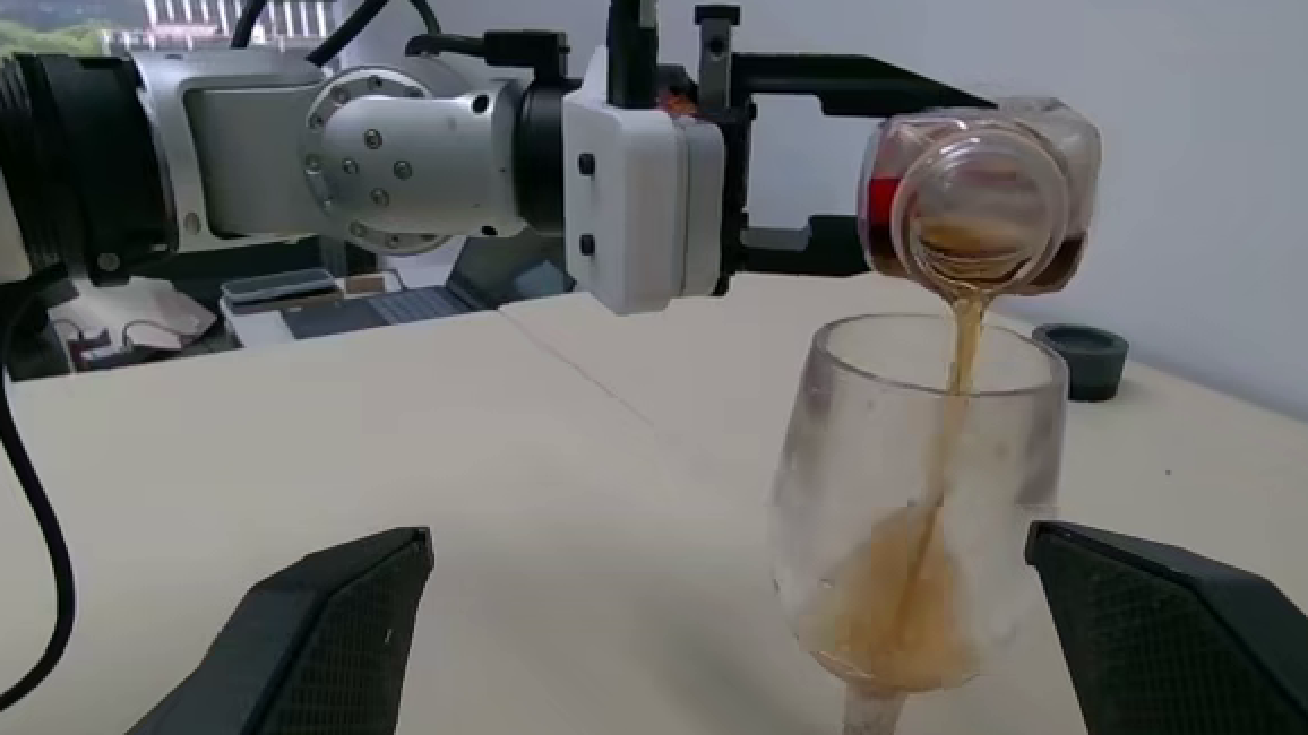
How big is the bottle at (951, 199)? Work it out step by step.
True size ≈ 5.0 cm
Edges: (861, 199), (1094, 199)
Size in the image = 1094 − 861 = 233 px
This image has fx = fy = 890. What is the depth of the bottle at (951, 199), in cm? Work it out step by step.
Distance from the camera = focal length × true size / size in the image = 890 × 5.0 / 233 = 19.1 cm
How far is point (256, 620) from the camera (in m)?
0.074
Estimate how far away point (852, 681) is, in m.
0.228
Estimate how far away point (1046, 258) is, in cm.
19.5
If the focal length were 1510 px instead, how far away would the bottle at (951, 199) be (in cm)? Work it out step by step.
Distance from the camera = focal length × true size / size in the image = 1510 × 5.0 / 233 = 32.4 cm
